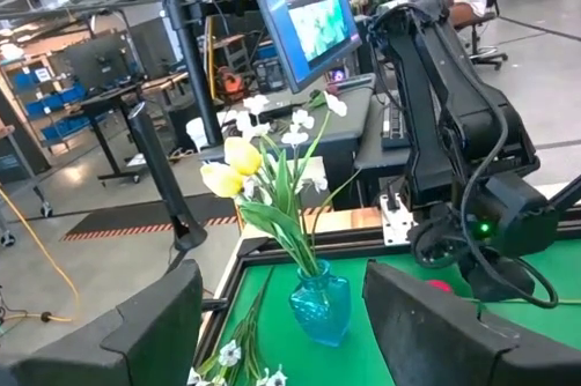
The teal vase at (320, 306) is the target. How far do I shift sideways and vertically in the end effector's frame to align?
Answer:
Right by 7.9 cm, down by 23.4 cm
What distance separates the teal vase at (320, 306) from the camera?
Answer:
49.9 cm
